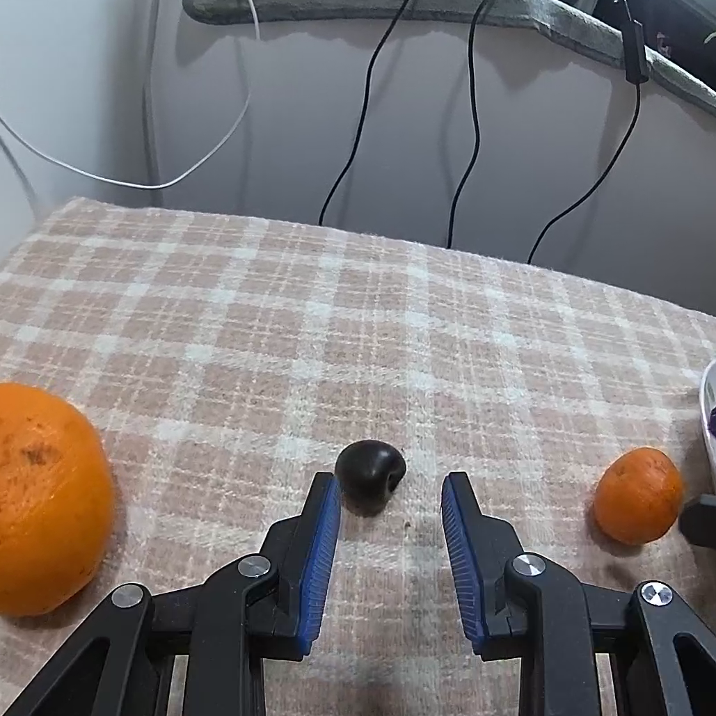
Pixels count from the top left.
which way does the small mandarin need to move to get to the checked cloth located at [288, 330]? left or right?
left
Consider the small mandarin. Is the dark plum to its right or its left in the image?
left
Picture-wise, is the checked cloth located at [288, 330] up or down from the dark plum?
up
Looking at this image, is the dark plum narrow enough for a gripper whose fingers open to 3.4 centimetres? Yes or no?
Yes.
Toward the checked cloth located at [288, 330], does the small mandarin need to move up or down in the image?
up
